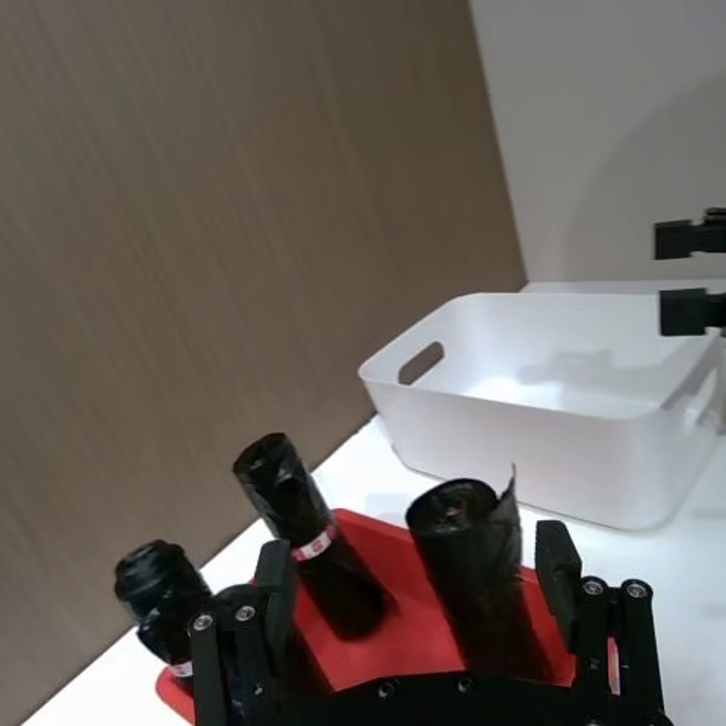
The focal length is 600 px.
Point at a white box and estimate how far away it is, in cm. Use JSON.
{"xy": [563, 386], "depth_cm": 66.3}
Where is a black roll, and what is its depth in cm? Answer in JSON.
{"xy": [274, 477], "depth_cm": 38.7}
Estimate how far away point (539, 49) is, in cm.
78.2
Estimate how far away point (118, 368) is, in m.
0.51
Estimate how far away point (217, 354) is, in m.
0.58
